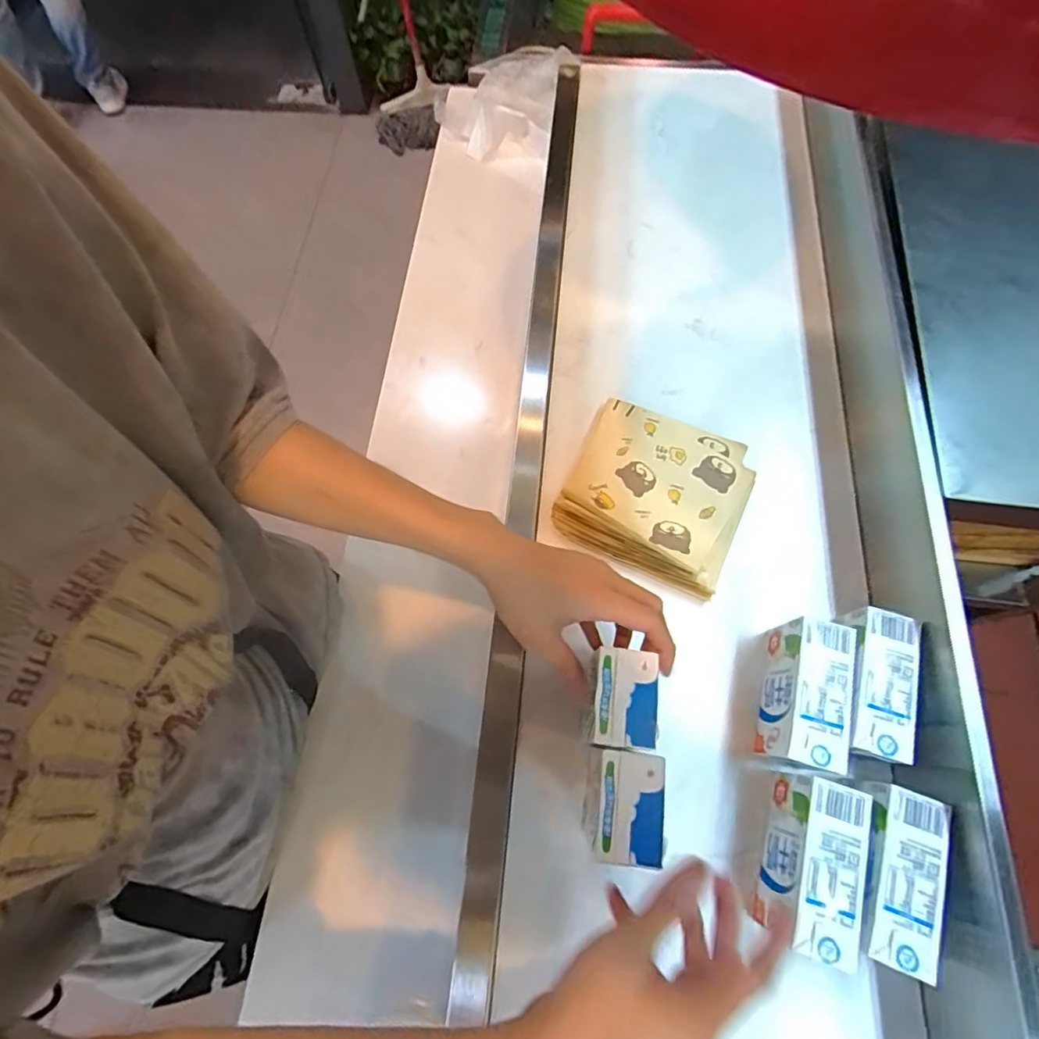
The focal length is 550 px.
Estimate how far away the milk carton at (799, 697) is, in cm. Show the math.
Edge pixels: (812, 617), (802, 766)
True size ≈ 11.8 cm
Size in pixels = √((812 - 802)² + (766 - 617)²) = 149 px
Distance from the camera = focal length · true size / size in pixels = 550 · 11.8 / 149 = 43.6 cm
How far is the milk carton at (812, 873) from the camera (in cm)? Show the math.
Edge pixels: (820, 777), (804, 957)
True size ≈ 12.9 cm
Size in pixels = √((820 - 804)² + (957 - 777)²) = 181 px
Distance from the camera = focal length · true size / size in pixels = 550 · 12.9 / 181 = 39.2 cm
